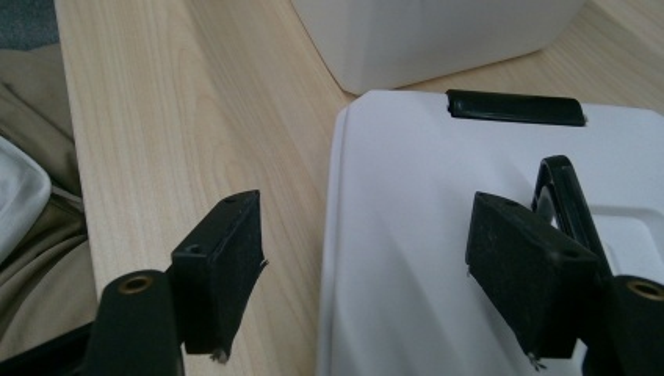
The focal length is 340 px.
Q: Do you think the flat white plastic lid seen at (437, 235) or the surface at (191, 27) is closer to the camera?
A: It's the flat white plastic lid seen at (437, 235).
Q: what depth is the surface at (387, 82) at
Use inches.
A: Looks like 7.6 in.
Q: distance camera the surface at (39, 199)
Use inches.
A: 9.9 in, roughly.
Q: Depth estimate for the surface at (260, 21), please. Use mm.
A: Around 233 mm.
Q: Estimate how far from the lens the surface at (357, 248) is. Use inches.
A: 5.2 in, roughly.
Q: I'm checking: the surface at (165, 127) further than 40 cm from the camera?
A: no
